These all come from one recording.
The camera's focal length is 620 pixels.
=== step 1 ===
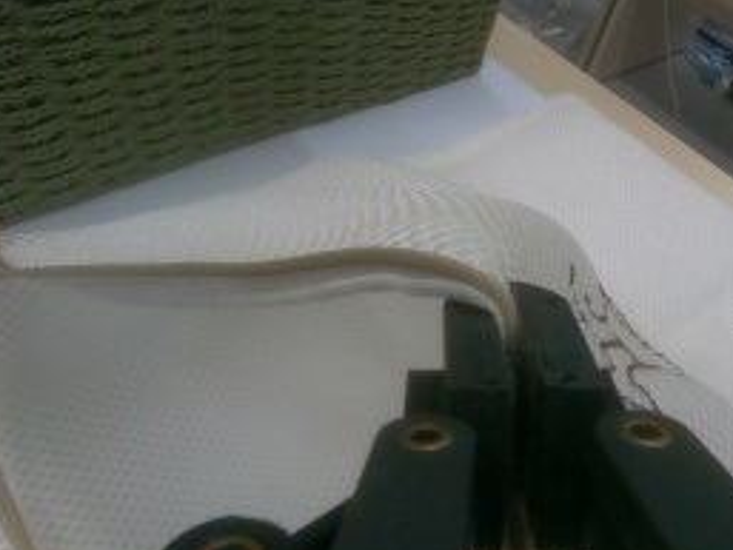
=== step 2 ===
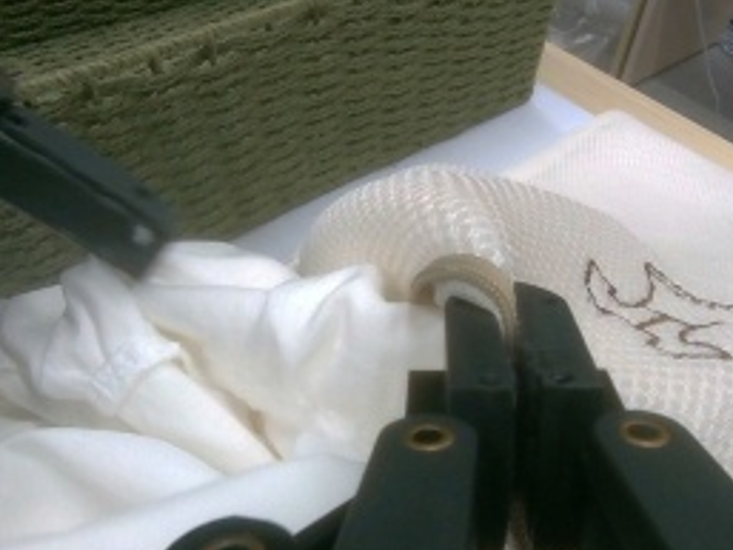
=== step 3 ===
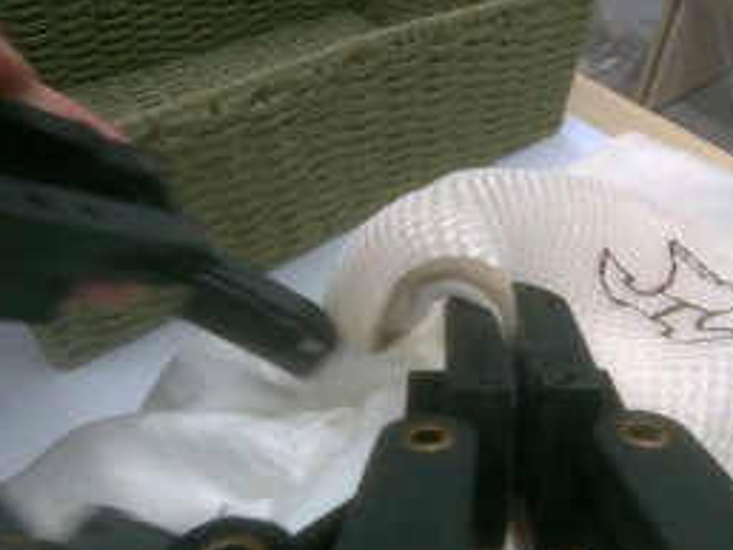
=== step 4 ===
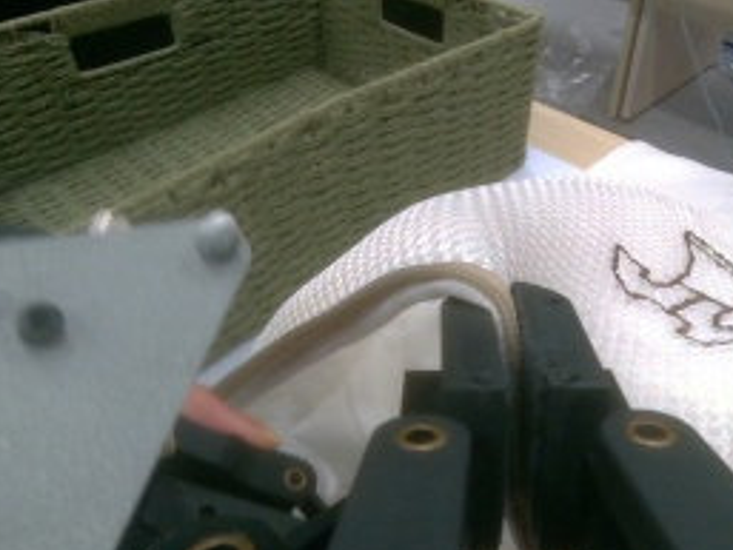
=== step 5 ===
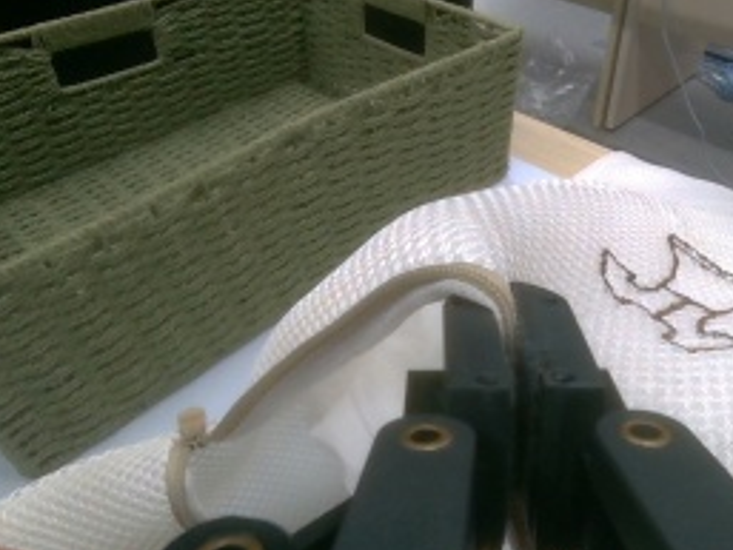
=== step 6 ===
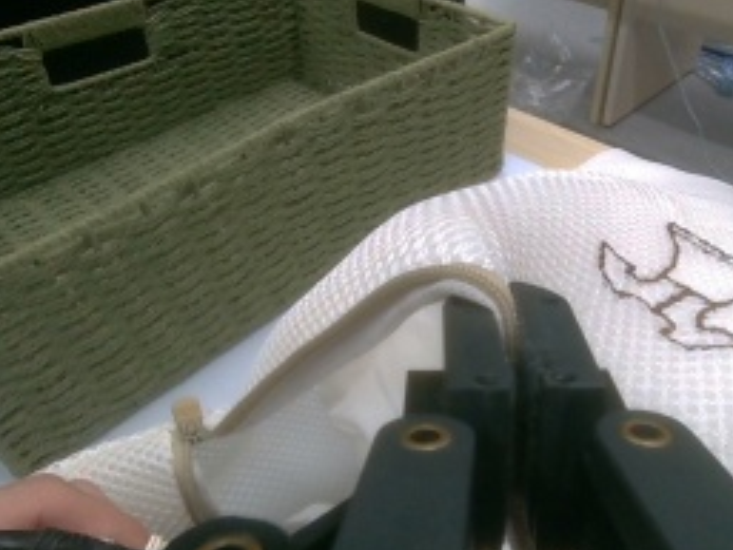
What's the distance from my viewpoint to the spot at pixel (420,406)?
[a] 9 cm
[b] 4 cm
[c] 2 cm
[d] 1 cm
[a] 9 cm
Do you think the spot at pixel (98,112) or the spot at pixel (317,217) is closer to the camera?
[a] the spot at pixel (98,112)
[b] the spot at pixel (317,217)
[b] the spot at pixel (317,217)
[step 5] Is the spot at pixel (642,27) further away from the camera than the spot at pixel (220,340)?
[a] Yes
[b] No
[a] Yes
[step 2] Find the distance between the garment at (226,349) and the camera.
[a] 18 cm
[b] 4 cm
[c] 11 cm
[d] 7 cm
[a] 18 cm
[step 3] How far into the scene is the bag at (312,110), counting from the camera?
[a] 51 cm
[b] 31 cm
[b] 31 cm
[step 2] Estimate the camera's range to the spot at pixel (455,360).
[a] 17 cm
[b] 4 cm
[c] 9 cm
[c] 9 cm
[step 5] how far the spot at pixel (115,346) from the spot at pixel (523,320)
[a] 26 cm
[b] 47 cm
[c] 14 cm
[a] 26 cm
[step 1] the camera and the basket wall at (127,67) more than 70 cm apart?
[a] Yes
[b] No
[b] No
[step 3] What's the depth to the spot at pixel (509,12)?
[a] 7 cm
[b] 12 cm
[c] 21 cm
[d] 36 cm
[d] 36 cm
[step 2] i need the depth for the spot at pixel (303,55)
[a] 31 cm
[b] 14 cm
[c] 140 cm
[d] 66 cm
[a] 31 cm
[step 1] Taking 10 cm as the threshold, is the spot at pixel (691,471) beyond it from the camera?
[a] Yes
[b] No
[b] No
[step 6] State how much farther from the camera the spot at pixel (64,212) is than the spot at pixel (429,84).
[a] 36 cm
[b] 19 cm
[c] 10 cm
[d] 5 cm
[c] 10 cm
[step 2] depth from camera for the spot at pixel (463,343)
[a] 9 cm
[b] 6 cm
[a] 9 cm
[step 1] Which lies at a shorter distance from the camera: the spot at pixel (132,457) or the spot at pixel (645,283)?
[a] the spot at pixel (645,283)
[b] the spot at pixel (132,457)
[b] the spot at pixel (132,457)
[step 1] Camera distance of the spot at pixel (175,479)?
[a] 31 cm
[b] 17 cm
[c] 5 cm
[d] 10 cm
[b] 17 cm
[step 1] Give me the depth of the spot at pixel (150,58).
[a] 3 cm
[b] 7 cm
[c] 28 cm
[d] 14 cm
[c] 28 cm
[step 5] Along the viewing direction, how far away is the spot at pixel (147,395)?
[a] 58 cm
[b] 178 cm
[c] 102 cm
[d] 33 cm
[d] 33 cm
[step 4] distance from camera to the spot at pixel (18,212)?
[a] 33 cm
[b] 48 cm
[b] 48 cm
